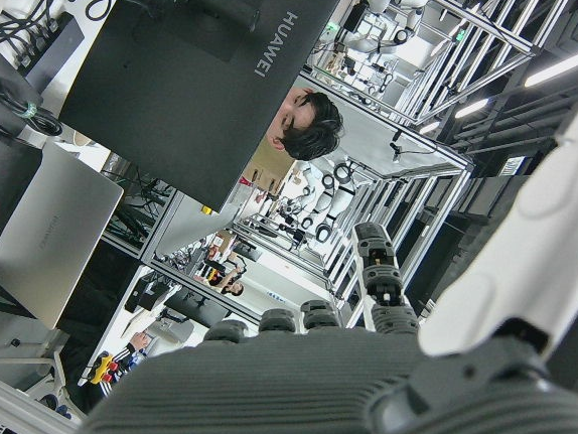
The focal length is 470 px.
Question: Judging by depth only, is the surface at (538,238) nearer to the viewer than the surface at (177,277)?
Answer: yes

Question: Judging by depth only, is the surface at (165,74) nearer to the viewer than the surface at (476,291)?
Answer: no

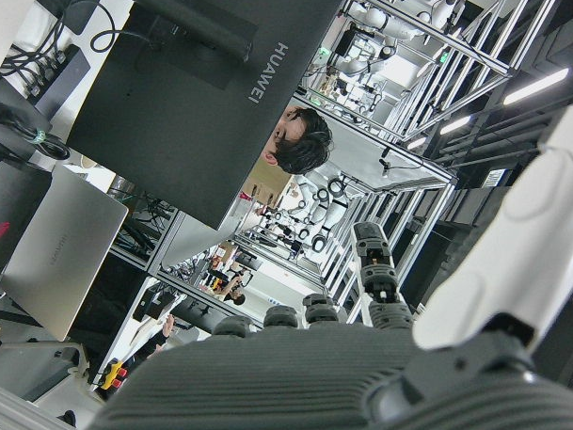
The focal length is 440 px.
Question: Judging by depth only, is the surface at (531,394) nearer to the viewer than the surface at (33,173)?
Answer: yes

Question: Judging by depth only, is the surface at (51,45) nearer to the viewer than the surface at (55,315)?
Answer: yes

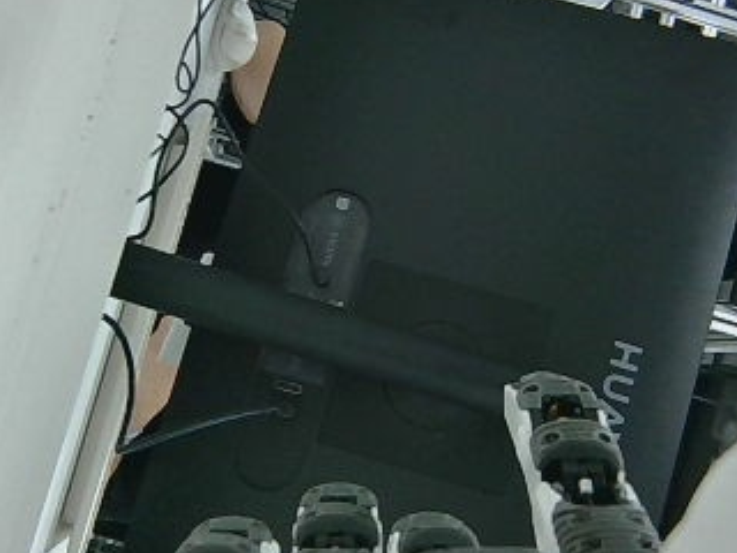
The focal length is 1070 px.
Question: Judging by depth only, is the surface at (114,201) nearer to the viewer than the surface at (622,293)?
Answer: yes

Question: Judging by depth only, is the surface at (49,201) nearer to the viewer than the surface at (293,390)?
Answer: yes

